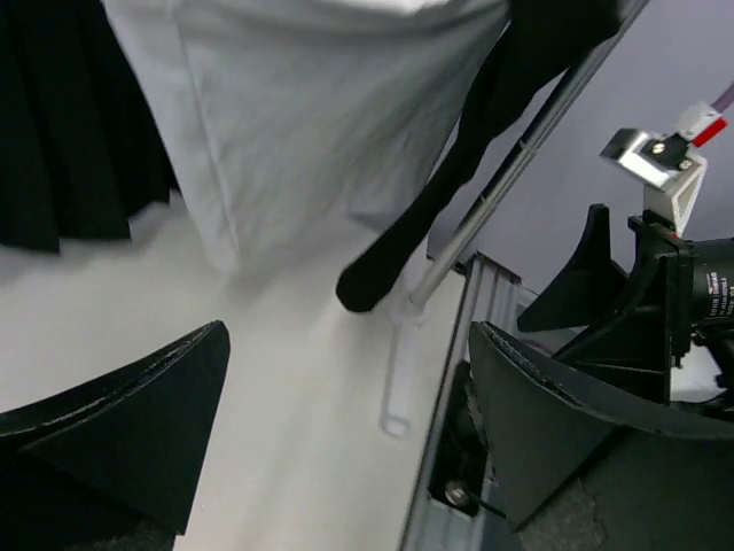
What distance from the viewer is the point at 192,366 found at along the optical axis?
0.119 metres

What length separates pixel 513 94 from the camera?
275 millimetres

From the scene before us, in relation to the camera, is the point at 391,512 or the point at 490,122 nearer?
the point at 490,122

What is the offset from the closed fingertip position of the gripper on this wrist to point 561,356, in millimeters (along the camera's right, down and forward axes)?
(133, 32, 142)

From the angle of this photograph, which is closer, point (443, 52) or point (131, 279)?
point (443, 52)

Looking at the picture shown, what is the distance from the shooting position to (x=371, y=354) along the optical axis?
62.0cm

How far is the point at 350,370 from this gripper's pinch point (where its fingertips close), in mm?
459

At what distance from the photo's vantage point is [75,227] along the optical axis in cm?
49.3

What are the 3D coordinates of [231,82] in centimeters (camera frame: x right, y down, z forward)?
(-9.2, -13.7, 30.9)

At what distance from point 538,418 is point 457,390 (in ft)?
1.807

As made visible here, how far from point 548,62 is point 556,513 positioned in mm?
244

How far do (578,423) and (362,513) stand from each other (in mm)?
495

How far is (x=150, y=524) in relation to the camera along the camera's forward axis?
97mm

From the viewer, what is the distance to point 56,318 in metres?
0.513

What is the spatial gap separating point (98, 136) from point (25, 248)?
157mm

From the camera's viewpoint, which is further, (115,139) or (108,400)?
(115,139)

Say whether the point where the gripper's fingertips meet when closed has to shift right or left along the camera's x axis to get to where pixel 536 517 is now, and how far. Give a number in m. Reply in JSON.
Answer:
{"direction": "right", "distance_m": 0.041}

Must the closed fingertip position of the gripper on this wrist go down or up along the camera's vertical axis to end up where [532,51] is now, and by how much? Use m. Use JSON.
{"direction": "up", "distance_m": 0.144}

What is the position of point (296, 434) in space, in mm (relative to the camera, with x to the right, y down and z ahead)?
(-80, 181, 530)

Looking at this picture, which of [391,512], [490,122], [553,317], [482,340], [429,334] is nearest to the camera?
[482,340]

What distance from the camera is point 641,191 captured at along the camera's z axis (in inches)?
23.64

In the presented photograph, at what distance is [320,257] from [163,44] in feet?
1.423

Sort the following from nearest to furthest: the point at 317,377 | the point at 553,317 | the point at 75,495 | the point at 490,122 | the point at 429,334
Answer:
the point at 75,495 → the point at 490,122 → the point at 553,317 → the point at 317,377 → the point at 429,334

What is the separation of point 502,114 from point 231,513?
0.453 m

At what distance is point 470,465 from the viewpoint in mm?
567

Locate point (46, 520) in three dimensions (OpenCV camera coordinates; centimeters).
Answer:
(-4.8, 3.6, 6.7)

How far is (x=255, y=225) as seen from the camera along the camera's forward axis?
451 millimetres
